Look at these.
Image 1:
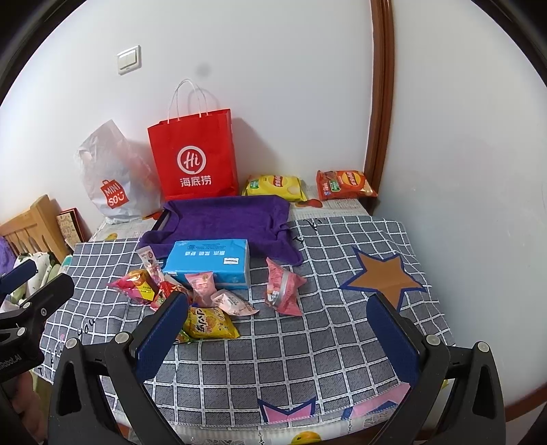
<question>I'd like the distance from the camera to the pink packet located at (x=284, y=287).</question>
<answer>12.8 in</answer>
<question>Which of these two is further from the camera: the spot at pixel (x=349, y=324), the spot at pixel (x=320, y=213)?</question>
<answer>the spot at pixel (x=320, y=213)</answer>
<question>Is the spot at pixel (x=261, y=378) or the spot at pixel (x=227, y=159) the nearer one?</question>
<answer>the spot at pixel (x=261, y=378)</answer>
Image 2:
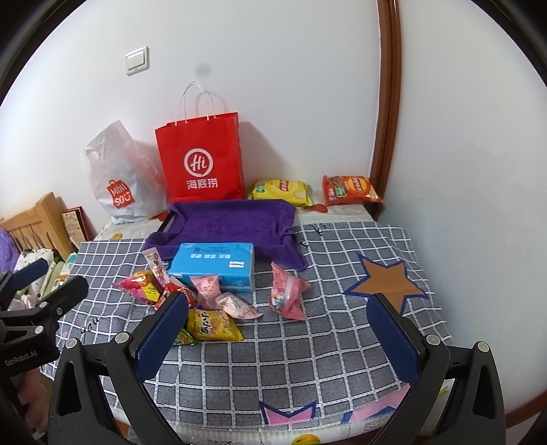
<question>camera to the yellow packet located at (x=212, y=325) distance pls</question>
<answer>11.0 in</answer>
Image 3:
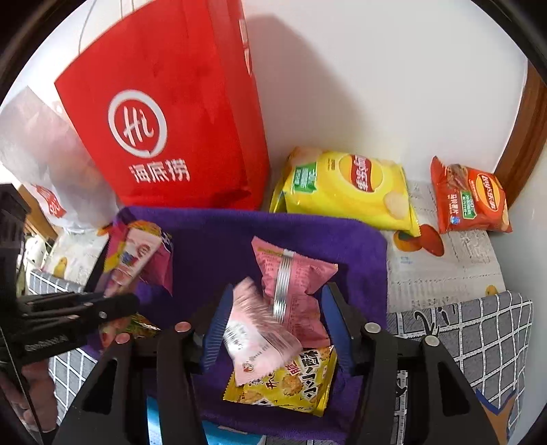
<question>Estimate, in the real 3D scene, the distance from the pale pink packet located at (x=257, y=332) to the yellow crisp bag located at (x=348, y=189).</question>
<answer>7.2 in</answer>
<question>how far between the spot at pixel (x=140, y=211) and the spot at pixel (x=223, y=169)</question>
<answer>6.1 in</answer>
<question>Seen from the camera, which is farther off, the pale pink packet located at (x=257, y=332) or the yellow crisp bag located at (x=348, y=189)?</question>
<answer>the yellow crisp bag</answer>
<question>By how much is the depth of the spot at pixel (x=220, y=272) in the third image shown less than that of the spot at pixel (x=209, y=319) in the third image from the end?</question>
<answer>2.4 in</answer>
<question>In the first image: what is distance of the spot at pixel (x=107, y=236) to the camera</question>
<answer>19.5 in</answer>
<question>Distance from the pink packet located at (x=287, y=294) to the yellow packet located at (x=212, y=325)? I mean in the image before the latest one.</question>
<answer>5.0 in</answer>
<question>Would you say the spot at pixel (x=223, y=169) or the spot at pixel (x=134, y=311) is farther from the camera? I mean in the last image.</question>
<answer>the spot at pixel (x=223, y=169)</answer>
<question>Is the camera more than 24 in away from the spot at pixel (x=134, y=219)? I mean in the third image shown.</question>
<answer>no</answer>
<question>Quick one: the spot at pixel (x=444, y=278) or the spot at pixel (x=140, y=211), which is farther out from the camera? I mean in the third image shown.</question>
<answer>the spot at pixel (x=140, y=211)</answer>
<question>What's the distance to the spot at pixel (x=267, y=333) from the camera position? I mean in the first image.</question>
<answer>11.9 in</answer>
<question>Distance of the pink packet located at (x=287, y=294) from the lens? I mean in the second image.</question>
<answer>12.9 in</answer>
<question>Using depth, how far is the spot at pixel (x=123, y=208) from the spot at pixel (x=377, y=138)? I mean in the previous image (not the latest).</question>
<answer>34.1 in</answer>
